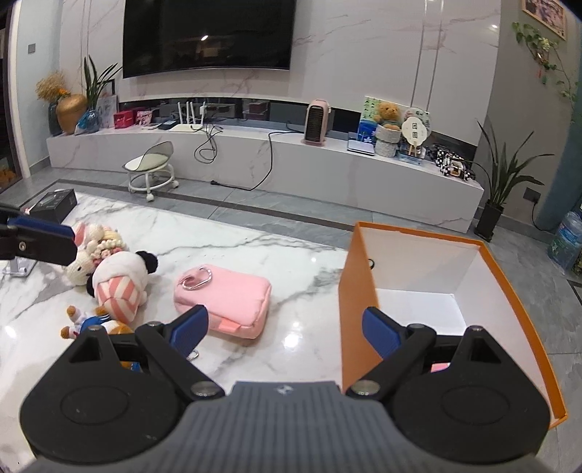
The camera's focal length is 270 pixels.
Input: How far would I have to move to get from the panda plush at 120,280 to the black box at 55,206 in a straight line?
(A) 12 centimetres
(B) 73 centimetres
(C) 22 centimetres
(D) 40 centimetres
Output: (D) 40 centimetres
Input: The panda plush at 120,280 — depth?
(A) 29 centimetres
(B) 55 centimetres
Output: (A) 29 centimetres
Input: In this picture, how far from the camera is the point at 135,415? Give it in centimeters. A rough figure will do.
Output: 4 centimetres
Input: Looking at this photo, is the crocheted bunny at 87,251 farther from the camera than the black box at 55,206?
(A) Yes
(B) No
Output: (B) No
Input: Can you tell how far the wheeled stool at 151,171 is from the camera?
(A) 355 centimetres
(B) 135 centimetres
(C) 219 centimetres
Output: (B) 135 centimetres
